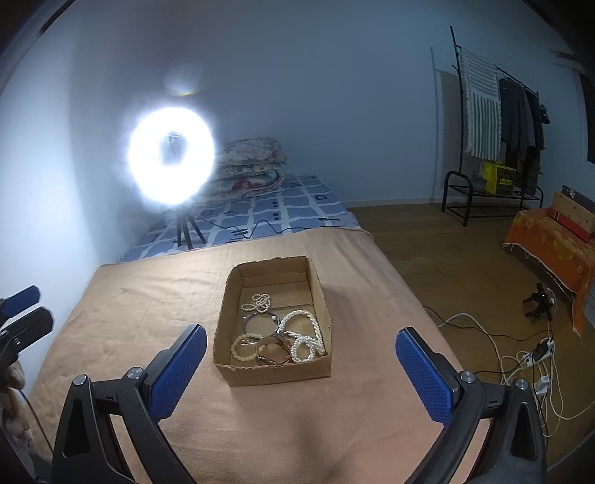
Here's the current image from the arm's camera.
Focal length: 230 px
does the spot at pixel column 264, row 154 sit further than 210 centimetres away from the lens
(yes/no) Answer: No.
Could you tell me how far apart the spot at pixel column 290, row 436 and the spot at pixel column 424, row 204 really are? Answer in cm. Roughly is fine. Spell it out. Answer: Two hundred eighteen centimetres.
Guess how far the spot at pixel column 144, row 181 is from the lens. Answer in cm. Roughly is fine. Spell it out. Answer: Fifty-nine centimetres.
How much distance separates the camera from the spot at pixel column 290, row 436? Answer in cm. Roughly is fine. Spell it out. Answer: Twenty-four centimetres.
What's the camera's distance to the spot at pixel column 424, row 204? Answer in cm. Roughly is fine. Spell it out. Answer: One hundred eighty-nine centimetres.
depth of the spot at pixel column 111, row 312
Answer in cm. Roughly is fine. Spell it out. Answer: Forty-six centimetres.
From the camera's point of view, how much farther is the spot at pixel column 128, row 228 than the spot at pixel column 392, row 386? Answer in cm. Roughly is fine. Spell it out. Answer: Fifty-eight centimetres.
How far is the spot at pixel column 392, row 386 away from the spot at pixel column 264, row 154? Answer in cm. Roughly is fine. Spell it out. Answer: One hundred fifteen centimetres.
